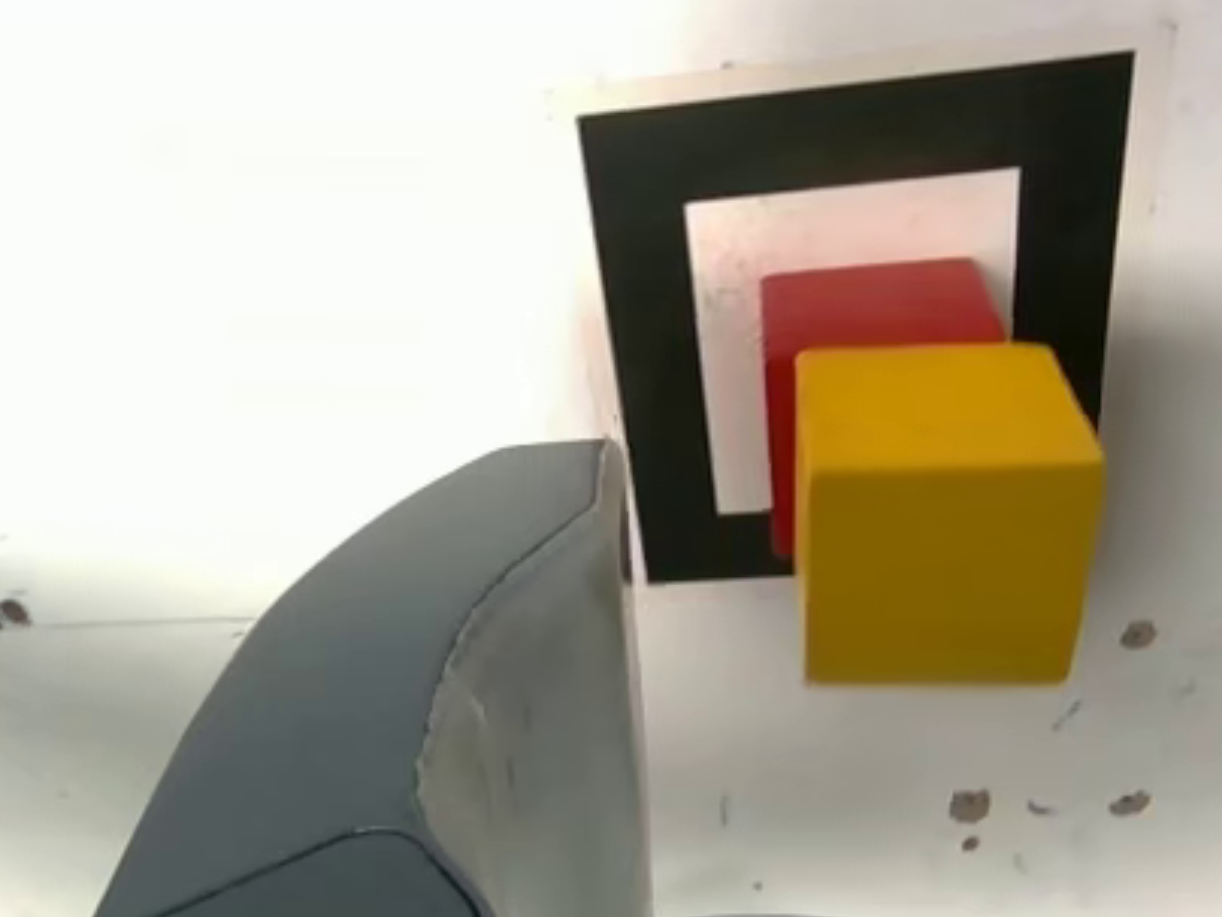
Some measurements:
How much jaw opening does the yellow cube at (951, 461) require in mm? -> 41
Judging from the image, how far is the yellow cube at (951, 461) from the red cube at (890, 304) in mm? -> 60
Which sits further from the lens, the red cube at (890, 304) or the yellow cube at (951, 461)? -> red cube
